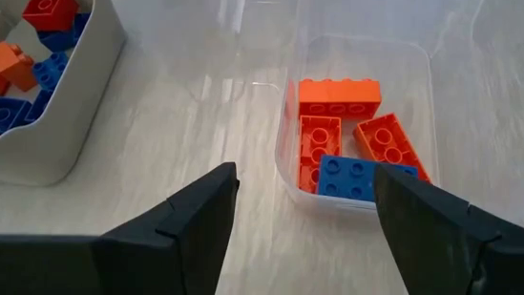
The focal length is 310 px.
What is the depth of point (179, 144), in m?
0.27
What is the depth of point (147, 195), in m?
0.25
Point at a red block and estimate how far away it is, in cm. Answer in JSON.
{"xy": [52, 8], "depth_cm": 27.5}
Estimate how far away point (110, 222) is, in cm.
24.1
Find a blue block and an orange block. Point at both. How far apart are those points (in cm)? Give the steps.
Blue block: at (5, 112), depth ~ 25.9 cm
Orange block: at (11, 62), depth ~ 26.6 cm
Difference across the image ~ 4.4 cm
Depth difference = 26.6 - 25.9 = 0.7 cm
Straight-line distance = sqrt(difference across the image**2 + depth difference**2) = sqrt(4.4**2 + 0.7**2) = 4.5 cm
